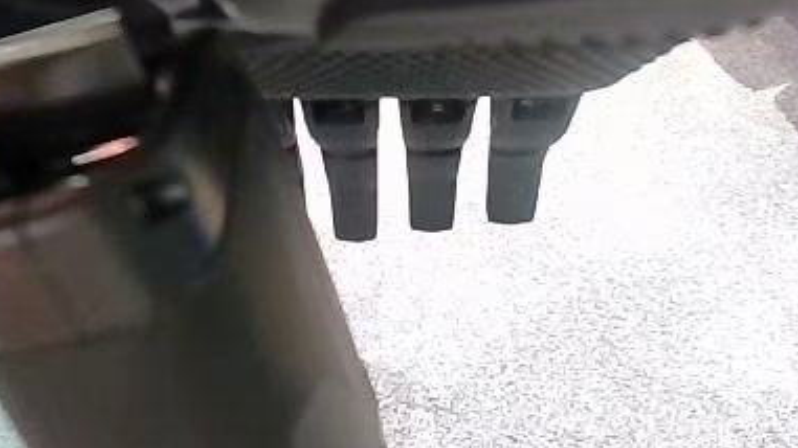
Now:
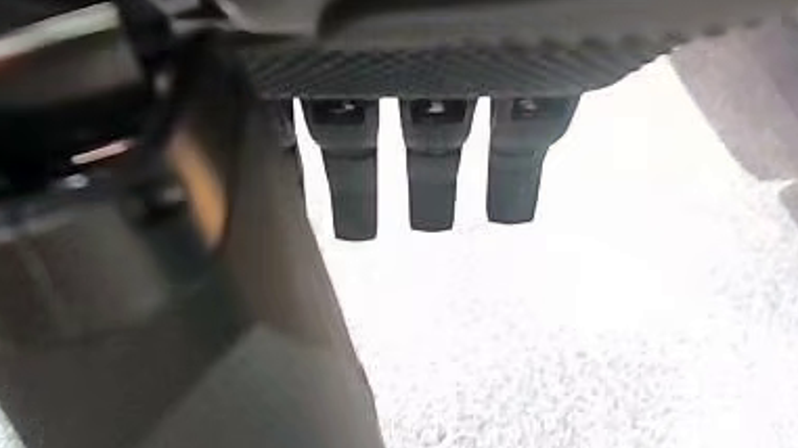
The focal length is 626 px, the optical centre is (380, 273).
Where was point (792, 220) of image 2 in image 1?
[789, 123]
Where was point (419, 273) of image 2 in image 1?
[463, 235]
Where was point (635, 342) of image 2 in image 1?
[656, 260]
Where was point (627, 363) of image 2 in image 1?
[650, 279]
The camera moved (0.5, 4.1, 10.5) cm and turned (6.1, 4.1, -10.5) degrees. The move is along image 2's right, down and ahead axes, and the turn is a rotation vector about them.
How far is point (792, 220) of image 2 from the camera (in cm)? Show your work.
Same point in image 1: (789, 123)
Lens distortion: small
Without the rotation = (789, 123) rotated by (-6.1, -4.1, 10.5) degrees = (736, 265)
Shift in x = 736 − 792 = -56 px
Pixels from centre = 736 − 380 = 356 px
Depth = (focal length × move right − pixels from centre × move ahead) ÷ shift = (626 × 0.5 − 356 × 10.5) ÷ (-56) = (313 − 3738) ÷ (-56) = -3425 ÷ (-56) = 61.2 cm
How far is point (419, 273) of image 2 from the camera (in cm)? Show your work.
Same point in image 1: (463, 235)
Lens distortion: small
Without the rotation = (463, 235) rotated by (-6.1, -4.1, 10.5) degrees = (417, 313)
Shift in y = 313 − 273 = 40 px
Pixels from centre = 313 − 273 = 40 px
Depth = (focal length × move down − pixels from centre × move ahead) ÷ shift = (626 × 4.1 − 40 × 10.5) ÷ 40 = (2566.6 − 420) ÷ 40 = 2146.6 ÷ 40 = 53.7 cm
